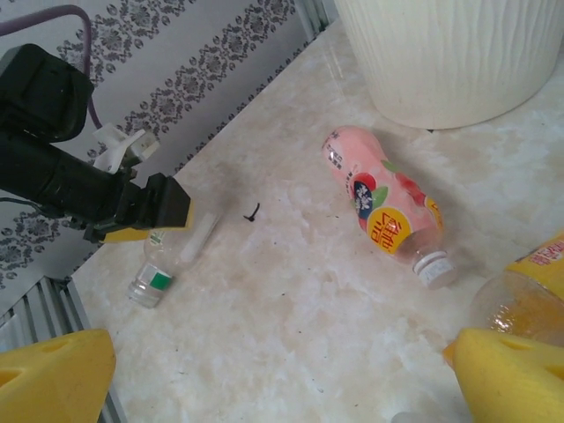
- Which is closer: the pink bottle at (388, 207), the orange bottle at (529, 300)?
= orange bottle
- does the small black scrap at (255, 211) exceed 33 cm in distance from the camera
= Yes.
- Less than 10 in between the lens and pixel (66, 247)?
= No.
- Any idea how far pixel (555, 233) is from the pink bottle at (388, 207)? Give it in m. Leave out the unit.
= 0.147
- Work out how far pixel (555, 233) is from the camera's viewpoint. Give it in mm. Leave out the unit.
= 301
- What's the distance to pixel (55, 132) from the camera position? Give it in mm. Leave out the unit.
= 292
